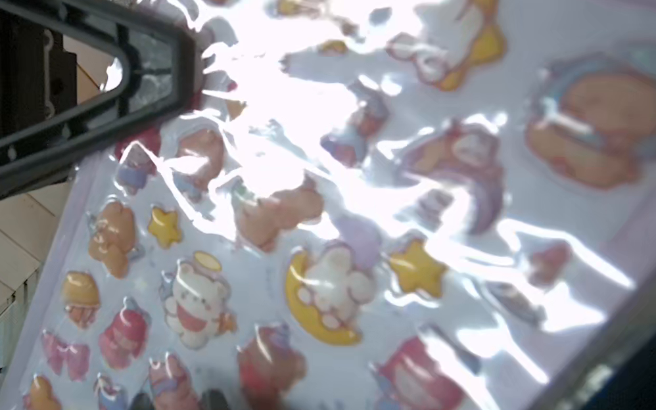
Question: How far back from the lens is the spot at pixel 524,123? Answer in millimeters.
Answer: approx. 75 millimeters

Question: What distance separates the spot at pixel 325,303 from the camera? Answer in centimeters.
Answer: approx. 9.0 centimeters

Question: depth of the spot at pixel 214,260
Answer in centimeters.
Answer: approx. 9.5 centimeters

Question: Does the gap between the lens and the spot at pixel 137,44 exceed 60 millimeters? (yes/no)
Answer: yes

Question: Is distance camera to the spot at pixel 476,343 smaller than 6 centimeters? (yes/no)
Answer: no

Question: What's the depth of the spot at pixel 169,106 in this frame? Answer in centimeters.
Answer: approx. 8.3 centimeters

